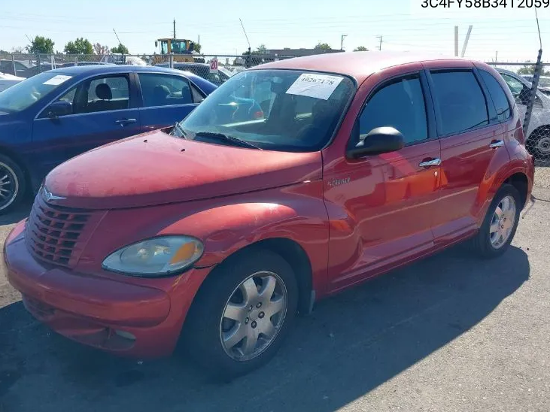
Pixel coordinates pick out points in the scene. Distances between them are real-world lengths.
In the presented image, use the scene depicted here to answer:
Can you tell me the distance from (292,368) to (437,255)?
256 cm

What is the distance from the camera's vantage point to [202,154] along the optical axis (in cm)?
347

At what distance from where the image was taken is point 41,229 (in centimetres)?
317

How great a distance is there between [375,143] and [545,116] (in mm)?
8878

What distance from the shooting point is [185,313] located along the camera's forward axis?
2.86m

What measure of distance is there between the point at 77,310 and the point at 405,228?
2.36 meters

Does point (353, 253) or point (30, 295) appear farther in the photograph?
point (353, 253)

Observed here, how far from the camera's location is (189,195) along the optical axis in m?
3.00

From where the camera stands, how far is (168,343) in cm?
288

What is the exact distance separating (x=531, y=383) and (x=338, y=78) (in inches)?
90.6

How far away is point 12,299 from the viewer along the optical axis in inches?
160

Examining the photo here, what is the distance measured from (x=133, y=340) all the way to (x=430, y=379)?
5.77ft

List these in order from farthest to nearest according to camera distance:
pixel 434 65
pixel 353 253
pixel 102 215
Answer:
pixel 434 65, pixel 353 253, pixel 102 215

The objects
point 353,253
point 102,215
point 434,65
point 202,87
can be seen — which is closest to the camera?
point 102,215

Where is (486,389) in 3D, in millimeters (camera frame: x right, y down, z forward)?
(1232, 1068, 3195)

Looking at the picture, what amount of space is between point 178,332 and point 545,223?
5345 mm

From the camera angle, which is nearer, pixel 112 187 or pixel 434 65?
pixel 112 187

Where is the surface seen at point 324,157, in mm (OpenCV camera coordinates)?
(310, -303, 3443)

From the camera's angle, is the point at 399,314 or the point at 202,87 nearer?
the point at 399,314

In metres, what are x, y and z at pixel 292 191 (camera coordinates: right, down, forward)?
(0.10, -0.09, 3.28)

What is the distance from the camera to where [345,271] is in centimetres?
363

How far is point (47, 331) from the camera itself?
362 centimetres

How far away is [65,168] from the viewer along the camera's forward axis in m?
3.49
